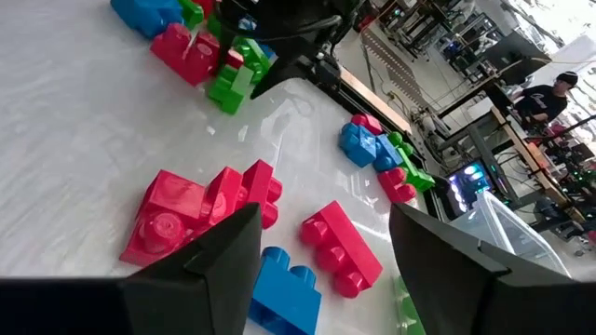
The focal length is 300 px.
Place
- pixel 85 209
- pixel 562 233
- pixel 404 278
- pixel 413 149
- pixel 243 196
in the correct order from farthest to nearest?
pixel 562 233
pixel 413 149
pixel 243 196
pixel 85 209
pixel 404 278

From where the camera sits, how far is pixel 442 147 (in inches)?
138.92

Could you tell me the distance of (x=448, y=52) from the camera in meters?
4.656

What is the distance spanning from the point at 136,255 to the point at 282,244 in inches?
5.63

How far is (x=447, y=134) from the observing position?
3.635m

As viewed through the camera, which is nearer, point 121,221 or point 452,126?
point 121,221

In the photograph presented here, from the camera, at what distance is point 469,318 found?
0.066m

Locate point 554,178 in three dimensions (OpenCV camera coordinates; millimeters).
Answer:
(2482, 80, 2881)

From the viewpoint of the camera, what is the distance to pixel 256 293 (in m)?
0.225

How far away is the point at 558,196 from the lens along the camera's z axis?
2.610m

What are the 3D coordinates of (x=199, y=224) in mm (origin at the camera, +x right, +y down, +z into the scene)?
(-75, 42, 233)

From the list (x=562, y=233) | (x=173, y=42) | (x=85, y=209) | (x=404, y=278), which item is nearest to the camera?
(x=404, y=278)

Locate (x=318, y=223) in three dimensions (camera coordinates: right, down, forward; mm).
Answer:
(23, 57, 320)

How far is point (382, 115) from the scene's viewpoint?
2.221 ft

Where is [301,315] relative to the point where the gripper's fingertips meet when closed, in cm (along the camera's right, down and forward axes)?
(-0.7, 9.8, 13.0)

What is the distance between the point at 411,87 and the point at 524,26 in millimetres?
1726

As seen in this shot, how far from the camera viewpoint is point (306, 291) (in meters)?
0.255

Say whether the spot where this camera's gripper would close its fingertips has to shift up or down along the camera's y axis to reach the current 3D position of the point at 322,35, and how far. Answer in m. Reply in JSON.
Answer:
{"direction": "up", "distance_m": 0.145}

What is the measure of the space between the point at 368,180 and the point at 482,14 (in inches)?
203.08

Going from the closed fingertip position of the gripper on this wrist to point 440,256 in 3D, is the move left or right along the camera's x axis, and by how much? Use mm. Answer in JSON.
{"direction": "right", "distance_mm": 26}

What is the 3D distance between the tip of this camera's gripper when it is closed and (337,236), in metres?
0.221

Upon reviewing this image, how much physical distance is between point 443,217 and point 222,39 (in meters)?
0.501

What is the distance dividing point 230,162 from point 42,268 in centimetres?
18.0

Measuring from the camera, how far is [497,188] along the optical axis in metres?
2.753

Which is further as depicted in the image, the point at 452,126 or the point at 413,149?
the point at 452,126

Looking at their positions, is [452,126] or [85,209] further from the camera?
[452,126]

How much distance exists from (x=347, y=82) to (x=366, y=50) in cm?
363.6
